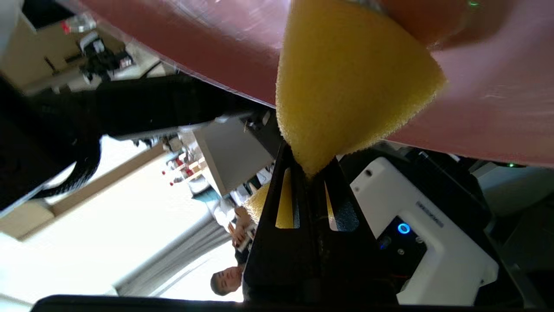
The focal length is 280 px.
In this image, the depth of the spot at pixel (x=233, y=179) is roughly 5.6 feet.
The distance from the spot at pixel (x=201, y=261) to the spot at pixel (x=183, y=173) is 10.1 feet.
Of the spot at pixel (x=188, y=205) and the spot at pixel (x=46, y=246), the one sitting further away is the spot at pixel (x=188, y=205).
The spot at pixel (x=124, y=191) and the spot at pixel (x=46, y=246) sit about 3.3 feet from each other.
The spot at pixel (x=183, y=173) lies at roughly 5.6 feet from the camera.
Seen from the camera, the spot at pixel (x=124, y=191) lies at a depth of 11.2 feet.
